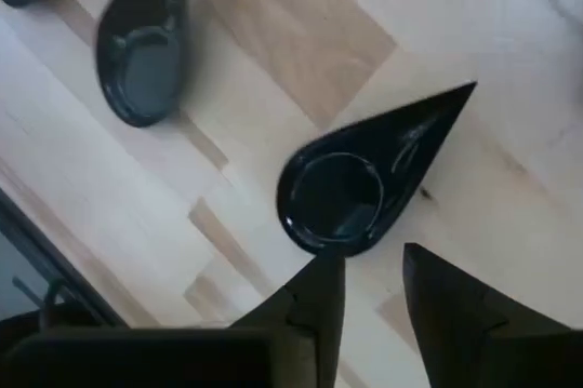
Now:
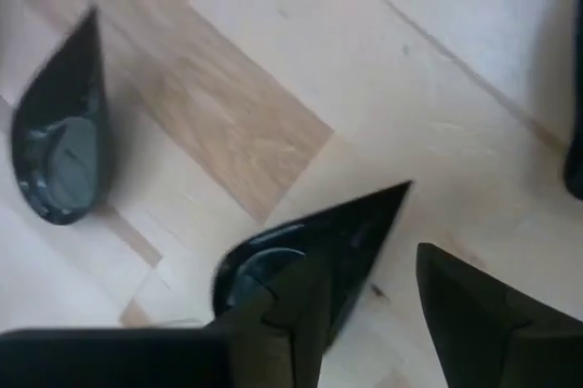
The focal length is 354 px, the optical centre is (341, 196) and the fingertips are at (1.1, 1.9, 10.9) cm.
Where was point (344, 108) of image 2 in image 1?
[409, 22]
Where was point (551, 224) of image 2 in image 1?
out of view
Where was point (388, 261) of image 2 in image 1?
[440, 167]
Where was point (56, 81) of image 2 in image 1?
out of view
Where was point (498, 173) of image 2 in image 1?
[552, 83]
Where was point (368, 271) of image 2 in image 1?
[421, 178]
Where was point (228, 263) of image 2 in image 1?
[291, 166]
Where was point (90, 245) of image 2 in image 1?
[163, 148]
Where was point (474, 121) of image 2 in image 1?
[534, 35]
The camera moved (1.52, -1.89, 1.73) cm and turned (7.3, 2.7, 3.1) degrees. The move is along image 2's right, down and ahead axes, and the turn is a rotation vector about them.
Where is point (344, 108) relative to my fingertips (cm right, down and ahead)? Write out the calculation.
Same point in image 1: (409, 22)
Lens distortion: small
With the camera's turn undone = (409, 22) rotated by (-7.3, -2.7, -3.1) degrees = (381, 73)
Shift in x = 381 − 344 = 37 px
Pixels from centre = 381 − 341 = 40 px
Depth = (focal length × move right − pixels from centre × move ahead) ÷ shift = (354 × 1.52 − 40 × 1.73) ÷ 37 = (538.08 − 69.2) ÷ 37 = 468.88 ÷ 37 = 12.7 cm
Right of the camera = (x − centre x) × depth ÷ focal length = (344 − 341) × 12.7 ÷ 354 = 0.1 cm
Down from the camera = (y − centre y) × depth ÷ focal length = (108 − 196) × 12.7 ÷ 354 = -3.2 cm
From the fingertips = (right, down, depth) − fingertips = (0.1, -3.2, 12.7) − (1.1, 1.9, 10.9) = (-1.0, -5.1, 1.8) cm
Would closing now pinch that exact spot? no
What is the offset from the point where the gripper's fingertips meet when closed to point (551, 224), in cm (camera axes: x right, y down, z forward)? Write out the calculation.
Same point in image 1: out of view, so can't triangulate
Estimated depth ≈ 10.9 cm
Right of the camera = (x − centre x) × depth ÷ focal length = (551 − 341) × 10.9 ÷ 354 = 6.5 cm
Down from the camera = (y − centre y) × depth ÷ focal length = (224 − 196) × 10.9 ÷ 354 = 0.9 cm
From the fingertips = (right, down, depth) − fingertips = (6.5, 0.9, 10.9) − (1.1, 1.9, 10.9) = (5.4, -1.0, 0.0) cm
Would closing now pinch that exact spot? no
